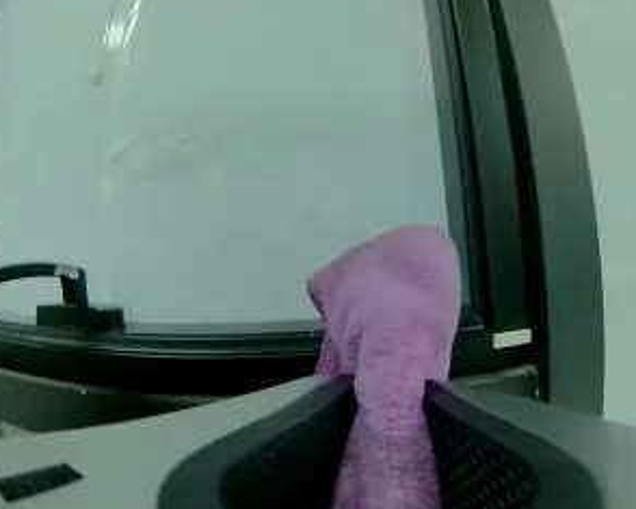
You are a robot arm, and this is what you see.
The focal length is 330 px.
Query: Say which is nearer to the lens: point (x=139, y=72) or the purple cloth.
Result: purple cloth
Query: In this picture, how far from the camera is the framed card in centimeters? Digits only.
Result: Not found
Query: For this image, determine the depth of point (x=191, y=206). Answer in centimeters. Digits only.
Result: 36.7
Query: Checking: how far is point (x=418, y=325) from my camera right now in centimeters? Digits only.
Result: 11.0
